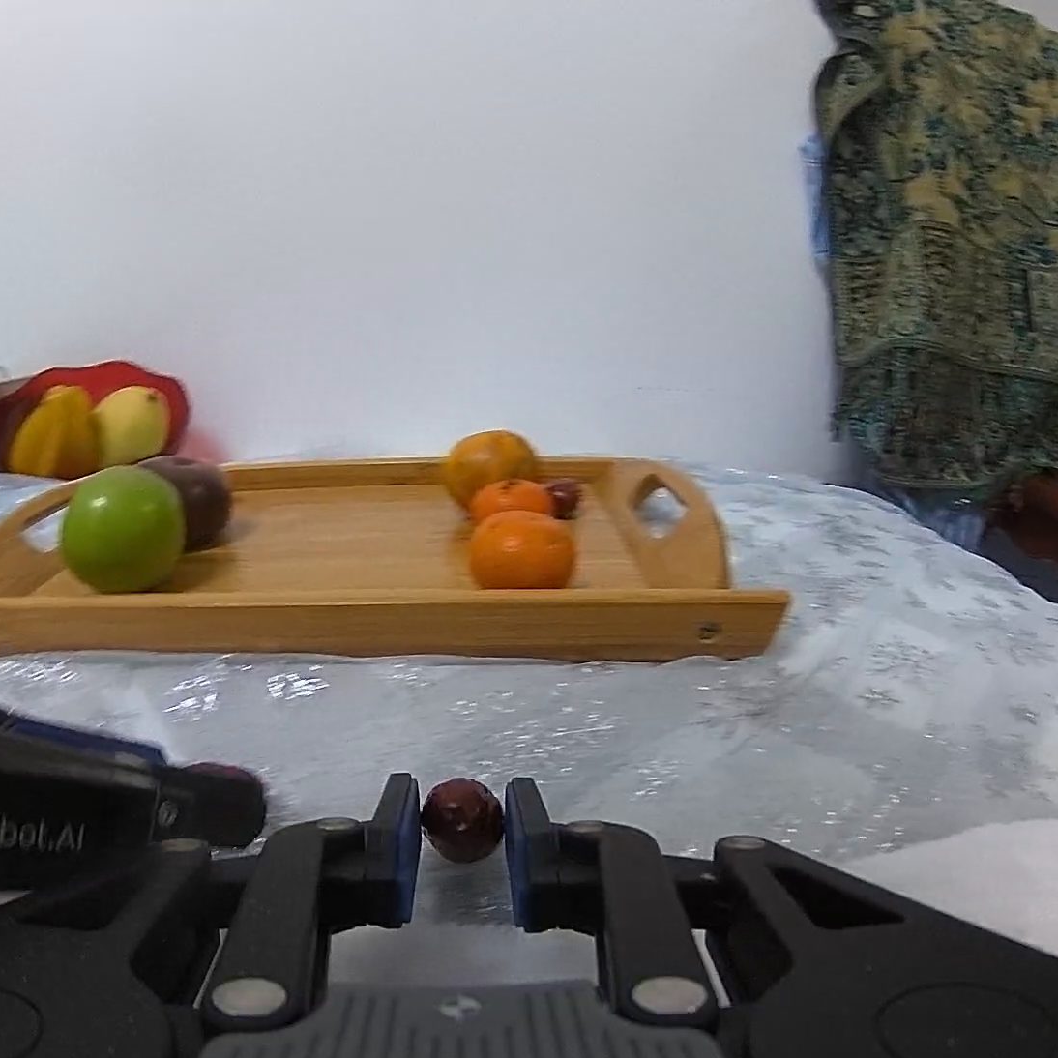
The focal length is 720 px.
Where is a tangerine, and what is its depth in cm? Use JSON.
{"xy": [516, 547], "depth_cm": 26.5}
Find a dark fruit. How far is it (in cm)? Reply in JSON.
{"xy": [462, 818], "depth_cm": 13.4}
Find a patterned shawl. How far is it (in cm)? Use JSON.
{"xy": [1005, 316], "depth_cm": 57.1}
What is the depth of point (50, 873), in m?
0.087
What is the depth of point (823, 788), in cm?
19.1
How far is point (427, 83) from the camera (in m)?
0.613
